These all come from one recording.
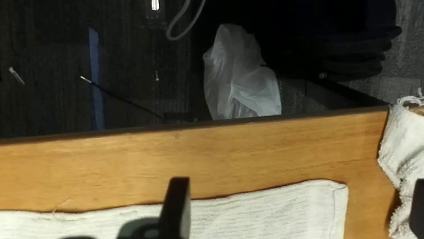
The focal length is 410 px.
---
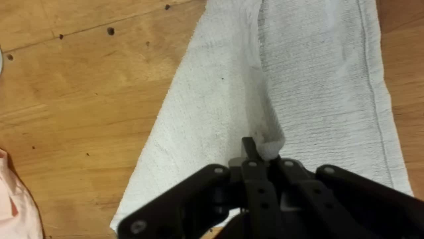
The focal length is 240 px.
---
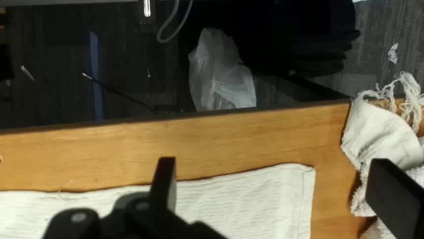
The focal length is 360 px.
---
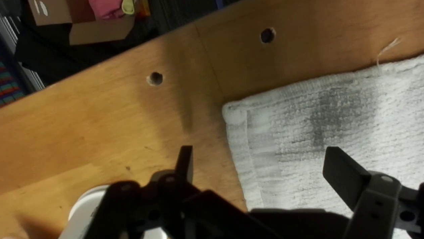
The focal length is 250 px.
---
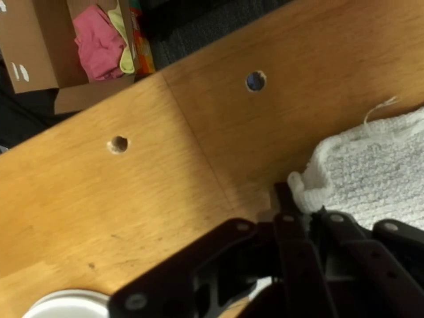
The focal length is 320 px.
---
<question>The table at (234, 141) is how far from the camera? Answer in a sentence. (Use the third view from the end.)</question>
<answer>The distance between the lens and the table at (234, 141) is 39.7 cm.</answer>
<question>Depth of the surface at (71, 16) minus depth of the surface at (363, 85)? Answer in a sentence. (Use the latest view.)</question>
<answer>The offset in depth of the surface at (71, 16) relative to the surface at (363, 85) is 82.9 cm.</answer>
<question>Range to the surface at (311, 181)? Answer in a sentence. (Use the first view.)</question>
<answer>The z-distance from the camera to the surface at (311, 181) is 41.1 cm.</answer>
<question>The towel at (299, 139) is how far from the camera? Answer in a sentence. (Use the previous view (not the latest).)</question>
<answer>The picture puts the towel at (299, 139) at a depth of 18.6 cm.</answer>
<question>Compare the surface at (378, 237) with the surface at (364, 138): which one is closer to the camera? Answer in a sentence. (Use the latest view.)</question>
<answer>Of the surface at (364, 138) and the surface at (378, 237), the one nearer the lens is the surface at (378, 237).</answer>
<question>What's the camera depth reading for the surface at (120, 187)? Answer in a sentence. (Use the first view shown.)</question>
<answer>From the lens, the surface at (120, 187) is about 39.1 cm away.</answer>
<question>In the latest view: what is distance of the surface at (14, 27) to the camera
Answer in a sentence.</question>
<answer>The surface at (14, 27) is at a depth of 82.7 cm.</answer>
